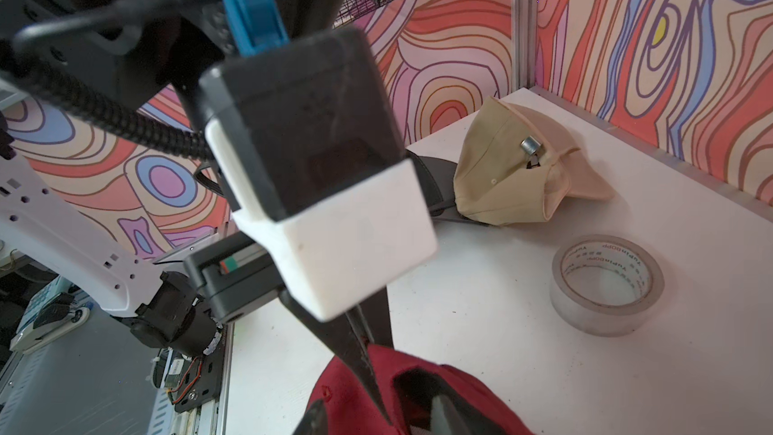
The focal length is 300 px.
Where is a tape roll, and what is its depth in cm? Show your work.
Location: (612, 254)
Endpoints: (601, 335), (612, 236)
Apparent span = sqrt((612 - 601)^2 + (335 - 236)^2) = 100 px
Actual span: about 10.8 cm
Distance from the camera = focal length * actual span / apparent span = 300 * 10.8 / 100 = 32.4 cm
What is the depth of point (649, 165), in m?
0.448
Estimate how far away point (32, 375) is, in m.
0.608
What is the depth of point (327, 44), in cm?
6.1
